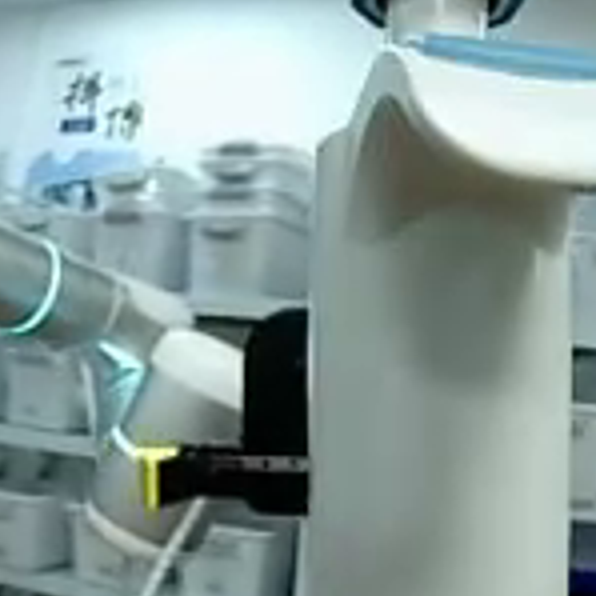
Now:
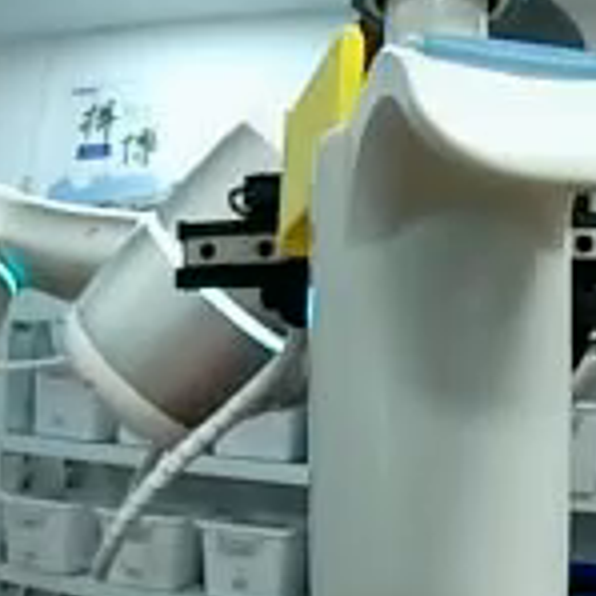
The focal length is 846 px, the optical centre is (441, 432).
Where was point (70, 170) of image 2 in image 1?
[53, 144]
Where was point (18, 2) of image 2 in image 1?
out of view
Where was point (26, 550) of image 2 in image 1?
out of view
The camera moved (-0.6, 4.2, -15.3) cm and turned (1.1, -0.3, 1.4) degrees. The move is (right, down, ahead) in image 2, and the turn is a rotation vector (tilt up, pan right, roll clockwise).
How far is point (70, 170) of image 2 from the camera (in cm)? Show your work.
In image 1: (53, 144)
Lens distortion: too large to triangulate
Estimated depth ~ 298.3 cm
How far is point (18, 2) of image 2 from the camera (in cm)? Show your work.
In image 1: out of view, so can't triangulate
Estimated depth ~ 272.5 cm
